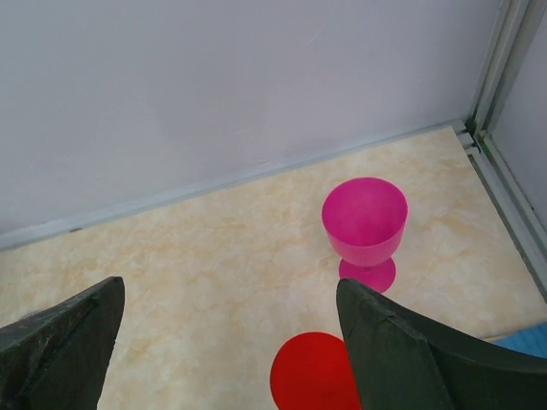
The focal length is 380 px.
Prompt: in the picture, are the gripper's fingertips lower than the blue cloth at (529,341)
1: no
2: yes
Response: 1: no

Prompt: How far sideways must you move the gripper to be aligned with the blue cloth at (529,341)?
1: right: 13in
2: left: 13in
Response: 1: right: 13in

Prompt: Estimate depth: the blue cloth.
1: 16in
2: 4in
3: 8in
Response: 1: 16in

